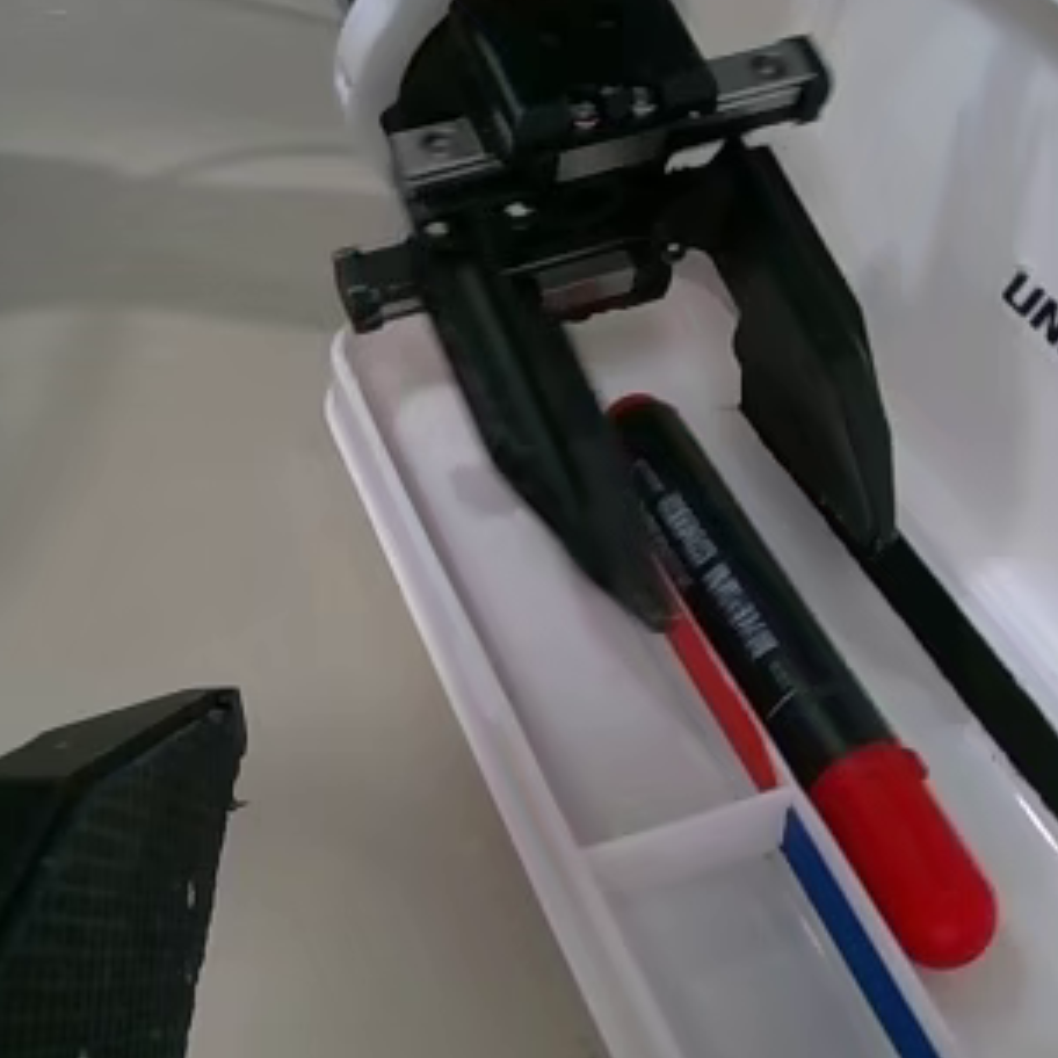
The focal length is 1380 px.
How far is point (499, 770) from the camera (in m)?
0.216
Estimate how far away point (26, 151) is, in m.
0.342
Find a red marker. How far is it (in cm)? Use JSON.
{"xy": [868, 784], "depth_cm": 20.8}
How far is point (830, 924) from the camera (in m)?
0.203
